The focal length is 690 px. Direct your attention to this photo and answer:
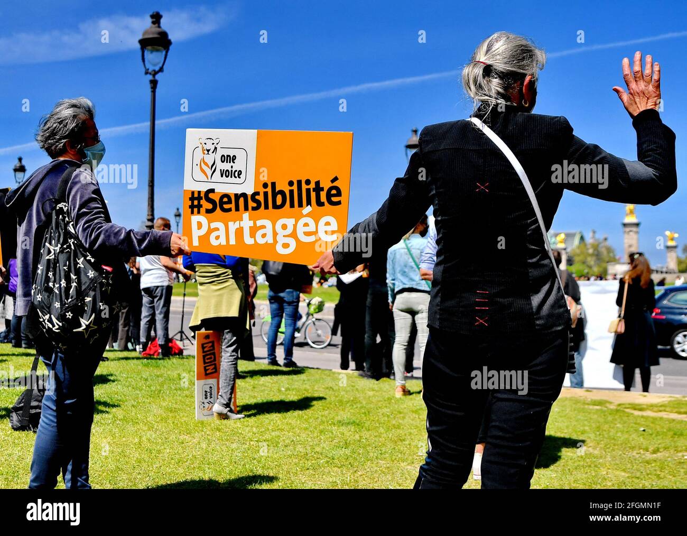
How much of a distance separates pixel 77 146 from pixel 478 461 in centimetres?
311

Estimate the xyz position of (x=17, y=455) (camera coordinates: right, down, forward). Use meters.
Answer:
(-2.09, 1.20, 4.45)

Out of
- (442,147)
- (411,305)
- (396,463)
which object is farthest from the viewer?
(411,305)

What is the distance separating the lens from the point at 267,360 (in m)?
11.3

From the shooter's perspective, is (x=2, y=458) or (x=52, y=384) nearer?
(x=52, y=384)

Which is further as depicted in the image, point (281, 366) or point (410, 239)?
point (281, 366)

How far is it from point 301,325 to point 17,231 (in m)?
12.7

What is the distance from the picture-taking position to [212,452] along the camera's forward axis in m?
4.88

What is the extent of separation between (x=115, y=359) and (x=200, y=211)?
5.78 metres

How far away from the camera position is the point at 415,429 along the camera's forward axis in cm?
588

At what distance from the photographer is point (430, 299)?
2.48m

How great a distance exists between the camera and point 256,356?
12875mm

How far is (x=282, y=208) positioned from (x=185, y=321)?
19.3 m

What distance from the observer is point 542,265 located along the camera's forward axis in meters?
2.26

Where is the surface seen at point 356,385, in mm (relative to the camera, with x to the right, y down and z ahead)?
(159, 1383, 8211)

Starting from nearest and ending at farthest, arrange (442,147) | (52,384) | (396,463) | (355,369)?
1. (442,147)
2. (52,384)
3. (396,463)
4. (355,369)

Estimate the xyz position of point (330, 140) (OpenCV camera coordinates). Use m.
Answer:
(-0.08, -0.72, 3.90)

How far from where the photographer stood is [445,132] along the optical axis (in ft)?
7.70

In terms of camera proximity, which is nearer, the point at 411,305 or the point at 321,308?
the point at 411,305

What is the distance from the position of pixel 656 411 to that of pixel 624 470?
233 centimetres

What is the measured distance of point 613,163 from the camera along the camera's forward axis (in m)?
2.25

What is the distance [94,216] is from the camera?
305 centimetres
